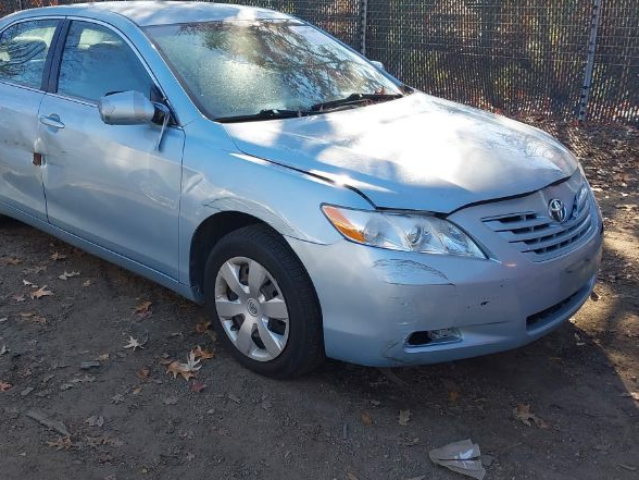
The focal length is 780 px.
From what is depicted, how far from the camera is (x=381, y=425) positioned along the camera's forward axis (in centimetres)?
346

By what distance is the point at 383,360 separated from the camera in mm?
3339

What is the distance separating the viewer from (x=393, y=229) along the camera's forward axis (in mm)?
3233

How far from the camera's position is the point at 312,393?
366cm

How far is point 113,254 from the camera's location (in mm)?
4399

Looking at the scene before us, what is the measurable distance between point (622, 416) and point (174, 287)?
2.24 m

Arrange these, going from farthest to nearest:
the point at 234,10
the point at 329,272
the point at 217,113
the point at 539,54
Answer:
the point at 539,54
the point at 234,10
the point at 217,113
the point at 329,272

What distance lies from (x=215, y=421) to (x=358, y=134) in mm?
1536

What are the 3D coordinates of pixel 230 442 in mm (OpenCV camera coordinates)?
(-381, 868, 3321)

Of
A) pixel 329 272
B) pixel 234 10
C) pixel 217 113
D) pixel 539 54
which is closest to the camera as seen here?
pixel 329 272

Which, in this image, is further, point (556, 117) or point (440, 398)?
point (556, 117)

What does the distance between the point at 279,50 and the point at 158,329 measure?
1.78 meters

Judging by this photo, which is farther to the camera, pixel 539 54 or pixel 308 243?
pixel 539 54

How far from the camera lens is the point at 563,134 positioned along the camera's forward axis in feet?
28.2

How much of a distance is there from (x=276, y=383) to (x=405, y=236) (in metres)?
1.02

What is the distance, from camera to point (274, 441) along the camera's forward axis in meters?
3.33

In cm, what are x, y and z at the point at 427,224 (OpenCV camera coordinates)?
(45, -6, 325)

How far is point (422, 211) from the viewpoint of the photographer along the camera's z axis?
3.25 metres

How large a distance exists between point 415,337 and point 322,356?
0.48 meters

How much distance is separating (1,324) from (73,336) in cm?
48

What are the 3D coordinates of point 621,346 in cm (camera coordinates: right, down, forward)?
(156, 55, 416)

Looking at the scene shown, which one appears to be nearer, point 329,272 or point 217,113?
point 329,272

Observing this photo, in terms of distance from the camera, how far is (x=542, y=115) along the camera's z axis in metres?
9.24
